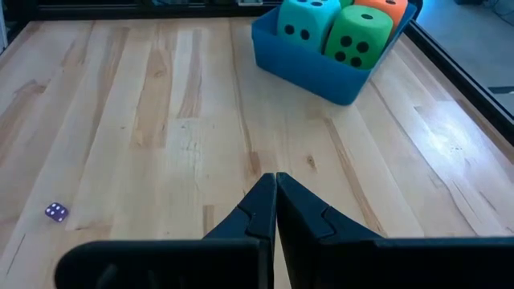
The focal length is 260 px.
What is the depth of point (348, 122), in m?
0.36
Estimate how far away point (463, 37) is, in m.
2.25
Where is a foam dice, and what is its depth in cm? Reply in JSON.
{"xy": [363, 24], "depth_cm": 36.3}
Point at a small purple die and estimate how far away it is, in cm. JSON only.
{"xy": [56, 211], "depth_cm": 24.9}
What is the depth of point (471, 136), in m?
0.35
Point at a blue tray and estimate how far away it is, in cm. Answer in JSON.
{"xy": [334, 80], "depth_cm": 34.9}
